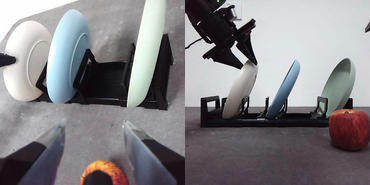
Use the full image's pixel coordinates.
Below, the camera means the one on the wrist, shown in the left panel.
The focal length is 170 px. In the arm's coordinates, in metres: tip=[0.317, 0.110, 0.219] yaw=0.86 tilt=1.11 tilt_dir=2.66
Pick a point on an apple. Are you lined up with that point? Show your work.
Apple: at (119, 174)
Going straight down, the gripper lands at: (148, 183)
Offset right in the image ≈ -0.033 m
Offset up in the image ≈ 0.006 m
Image right, in the arm's axes = (cos(yaw), sin(yaw)) = (cos(0.86), sin(0.86)) = (0.652, 0.758)
Image up, in the arm's axes = (-sin(yaw), cos(yaw)) = (-0.758, 0.652)
Move = offset right × image right + offset up × image up = -0.033 × (0.652, 0.758) + 0.006 × (-0.758, 0.652) = (-0.026, -0.021) m
Goal = tip + move = (0.317, 0.110) + (-0.026, -0.021) = (0.291, 0.089) m
Length of the move = √((-0.026)² + (-0.021)²) = 0.033 m
Lined up (within 0.02 m)? 0.033 ≥ 0.02, so no
